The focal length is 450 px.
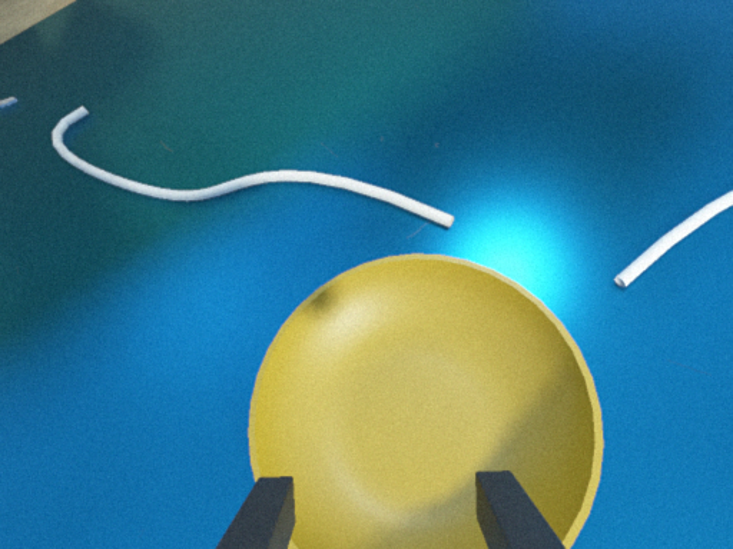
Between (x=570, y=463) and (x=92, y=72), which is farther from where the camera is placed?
(x=92, y=72)

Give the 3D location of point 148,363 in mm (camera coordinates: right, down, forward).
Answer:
(-130, 53, 269)

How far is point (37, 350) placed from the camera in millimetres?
287

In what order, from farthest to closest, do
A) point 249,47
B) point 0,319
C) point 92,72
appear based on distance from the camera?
point 92,72 → point 249,47 → point 0,319

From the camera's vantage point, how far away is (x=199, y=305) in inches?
11.07

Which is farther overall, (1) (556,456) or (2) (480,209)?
(2) (480,209)

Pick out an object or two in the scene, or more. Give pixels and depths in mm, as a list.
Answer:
- bowl (423,406): 227 mm

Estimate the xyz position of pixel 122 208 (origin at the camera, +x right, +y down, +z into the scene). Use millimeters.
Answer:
(-178, -48, 330)

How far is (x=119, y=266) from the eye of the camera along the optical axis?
30.6 centimetres

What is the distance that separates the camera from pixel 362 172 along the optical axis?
0.305 m

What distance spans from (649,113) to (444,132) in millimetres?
127

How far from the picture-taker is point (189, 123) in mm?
357

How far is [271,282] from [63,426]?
0.471 feet

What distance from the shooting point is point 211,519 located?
224mm

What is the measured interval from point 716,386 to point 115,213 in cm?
37.7

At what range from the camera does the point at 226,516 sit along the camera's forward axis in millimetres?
224

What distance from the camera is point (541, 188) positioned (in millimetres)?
275

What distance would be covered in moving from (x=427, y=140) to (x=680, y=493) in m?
0.236
